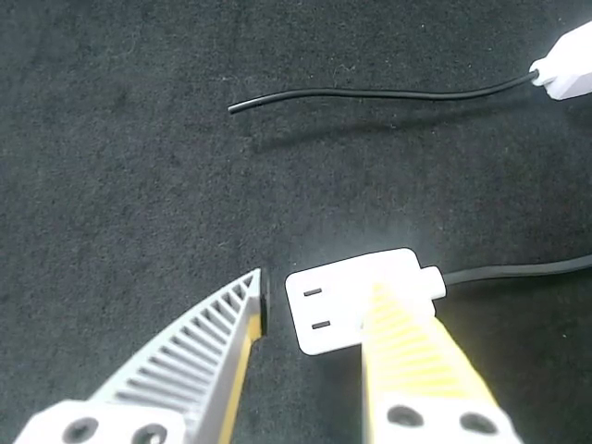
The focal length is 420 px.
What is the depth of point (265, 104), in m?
0.195
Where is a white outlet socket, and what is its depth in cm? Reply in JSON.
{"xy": [333, 300], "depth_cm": 13.5}
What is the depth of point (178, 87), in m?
0.203
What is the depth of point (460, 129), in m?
0.182
